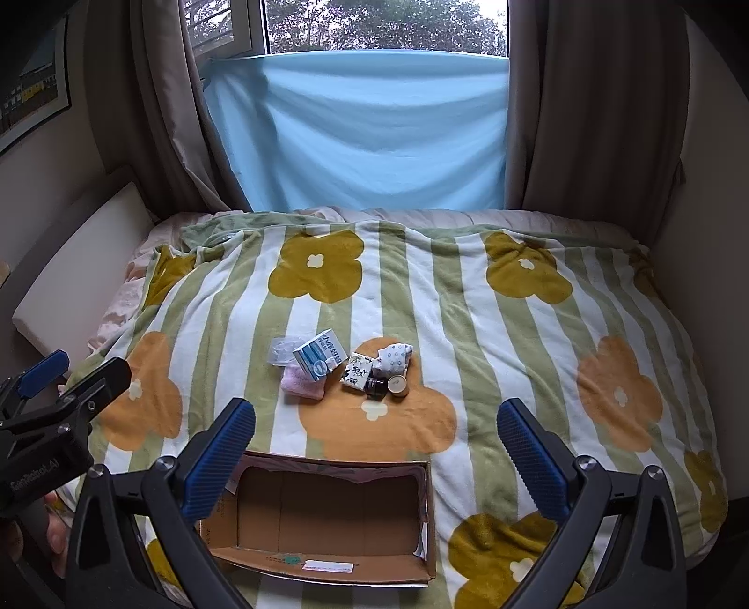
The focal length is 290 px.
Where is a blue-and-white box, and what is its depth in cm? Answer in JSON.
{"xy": [321, 354], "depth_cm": 50.2}
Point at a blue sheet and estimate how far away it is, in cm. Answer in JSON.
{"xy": [357, 129], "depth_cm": 85.7}
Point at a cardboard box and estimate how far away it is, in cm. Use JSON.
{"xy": [318, 521], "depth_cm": 36.1}
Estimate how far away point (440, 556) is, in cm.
31.4
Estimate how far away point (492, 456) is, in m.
0.397
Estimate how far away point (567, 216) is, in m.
0.874
